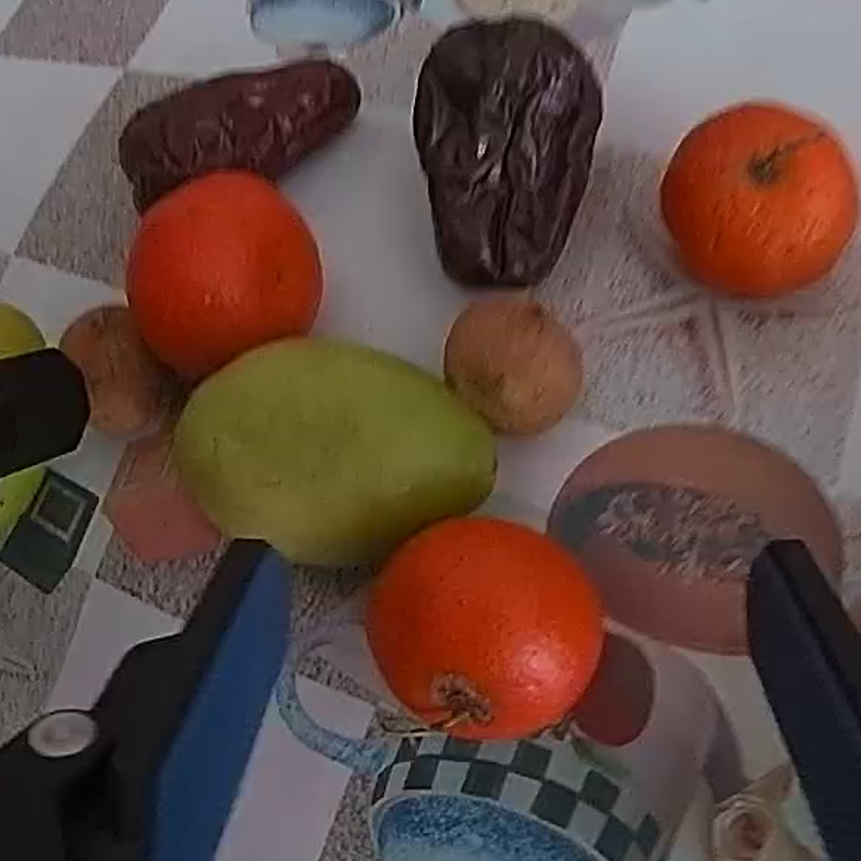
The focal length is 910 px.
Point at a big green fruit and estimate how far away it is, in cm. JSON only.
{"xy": [321, 452], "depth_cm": 13.6}
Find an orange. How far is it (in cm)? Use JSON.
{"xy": [222, 259], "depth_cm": 15.5}
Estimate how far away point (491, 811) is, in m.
0.138
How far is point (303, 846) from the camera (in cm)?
13.9
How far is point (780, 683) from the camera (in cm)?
9.9
